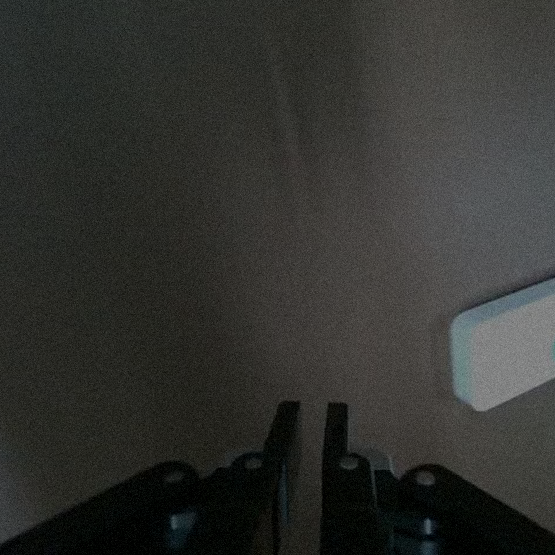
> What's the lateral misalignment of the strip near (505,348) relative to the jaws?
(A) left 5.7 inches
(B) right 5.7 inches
B
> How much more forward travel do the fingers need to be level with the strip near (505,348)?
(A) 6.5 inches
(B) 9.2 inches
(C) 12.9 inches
B
